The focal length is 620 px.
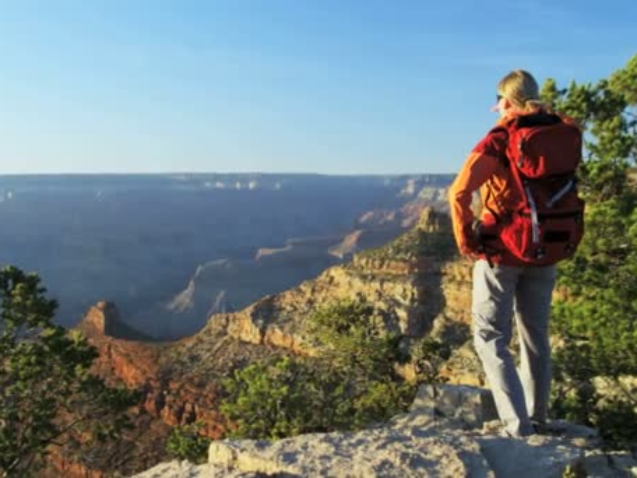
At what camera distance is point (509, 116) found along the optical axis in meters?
5.23

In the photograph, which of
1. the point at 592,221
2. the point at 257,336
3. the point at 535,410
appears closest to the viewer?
the point at 535,410

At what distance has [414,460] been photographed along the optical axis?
4906 mm

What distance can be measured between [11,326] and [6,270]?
174cm

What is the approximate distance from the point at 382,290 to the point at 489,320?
176 ft

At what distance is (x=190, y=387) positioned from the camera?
56879 millimetres

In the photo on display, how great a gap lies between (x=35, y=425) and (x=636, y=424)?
1593 cm

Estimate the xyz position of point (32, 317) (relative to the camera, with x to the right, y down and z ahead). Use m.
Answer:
(-8.40, 2.32, 18.42)

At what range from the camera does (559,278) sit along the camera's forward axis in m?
14.9

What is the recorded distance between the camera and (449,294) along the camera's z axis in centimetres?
5510

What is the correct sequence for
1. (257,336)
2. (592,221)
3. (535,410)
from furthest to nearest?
(257,336), (592,221), (535,410)

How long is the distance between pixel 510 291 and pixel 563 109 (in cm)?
1056

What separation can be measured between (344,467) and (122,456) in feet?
147

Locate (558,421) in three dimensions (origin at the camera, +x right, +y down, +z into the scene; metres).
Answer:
(2.58, 1.96, 6.64)

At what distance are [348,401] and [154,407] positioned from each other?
4636 centimetres

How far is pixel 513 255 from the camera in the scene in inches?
206

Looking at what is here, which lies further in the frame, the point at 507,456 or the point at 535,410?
the point at 535,410

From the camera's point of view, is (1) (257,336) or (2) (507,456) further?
(1) (257,336)

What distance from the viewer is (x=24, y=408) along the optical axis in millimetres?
18830

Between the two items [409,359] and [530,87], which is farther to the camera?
[409,359]

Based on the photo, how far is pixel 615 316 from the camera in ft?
43.1

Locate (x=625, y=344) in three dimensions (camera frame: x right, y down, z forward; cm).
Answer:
(625, 215, 1256)

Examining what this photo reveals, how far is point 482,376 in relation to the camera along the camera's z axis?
121 ft
